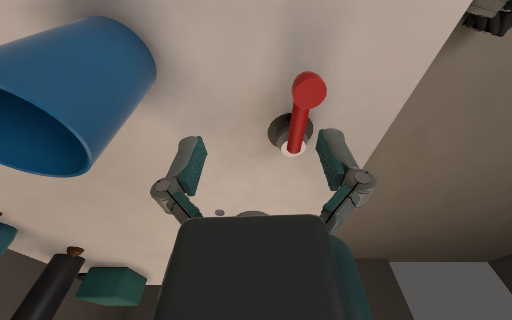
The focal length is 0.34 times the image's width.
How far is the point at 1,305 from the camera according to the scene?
124.9 centimetres

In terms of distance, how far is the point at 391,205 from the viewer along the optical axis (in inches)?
72.69

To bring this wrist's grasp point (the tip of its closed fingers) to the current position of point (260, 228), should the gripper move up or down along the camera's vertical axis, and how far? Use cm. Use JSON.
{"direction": "down", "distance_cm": 2.5}

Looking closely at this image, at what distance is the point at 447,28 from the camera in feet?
0.52

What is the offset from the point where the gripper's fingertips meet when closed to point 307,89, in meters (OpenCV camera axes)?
(0.037, -0.042, 0.026)

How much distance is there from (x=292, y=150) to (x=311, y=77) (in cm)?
8.4

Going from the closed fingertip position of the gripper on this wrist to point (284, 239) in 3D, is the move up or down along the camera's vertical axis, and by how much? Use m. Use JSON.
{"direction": "down", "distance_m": 0.027}

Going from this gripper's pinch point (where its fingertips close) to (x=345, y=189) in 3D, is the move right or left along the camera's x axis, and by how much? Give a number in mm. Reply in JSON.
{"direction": "right", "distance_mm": 36}

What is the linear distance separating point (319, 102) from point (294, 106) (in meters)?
0.03

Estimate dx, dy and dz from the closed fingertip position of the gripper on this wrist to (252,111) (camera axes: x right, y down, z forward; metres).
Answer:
(-0.006, -0.043, 0.095)

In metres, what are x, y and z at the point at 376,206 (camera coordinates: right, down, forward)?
(1.175, 0.453, 1.859)

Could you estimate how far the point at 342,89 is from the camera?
19.6 cm

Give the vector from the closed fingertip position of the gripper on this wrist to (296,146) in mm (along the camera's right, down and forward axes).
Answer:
(41, -3, 83)

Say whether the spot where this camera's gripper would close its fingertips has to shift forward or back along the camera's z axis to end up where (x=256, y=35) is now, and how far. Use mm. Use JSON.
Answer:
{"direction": "forward", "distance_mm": 42}

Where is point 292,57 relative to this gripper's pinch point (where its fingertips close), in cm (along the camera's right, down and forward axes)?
(3.1, -8.2, 5.4)

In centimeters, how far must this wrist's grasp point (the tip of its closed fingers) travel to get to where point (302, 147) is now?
10.8

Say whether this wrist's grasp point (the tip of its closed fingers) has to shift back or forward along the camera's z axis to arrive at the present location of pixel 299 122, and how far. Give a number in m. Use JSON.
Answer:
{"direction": "forward", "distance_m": 0.061}

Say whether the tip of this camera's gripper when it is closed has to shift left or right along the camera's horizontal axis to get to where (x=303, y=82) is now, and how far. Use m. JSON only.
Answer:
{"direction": "right", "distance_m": 0.033}

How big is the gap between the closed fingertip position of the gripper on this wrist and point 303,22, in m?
0.11
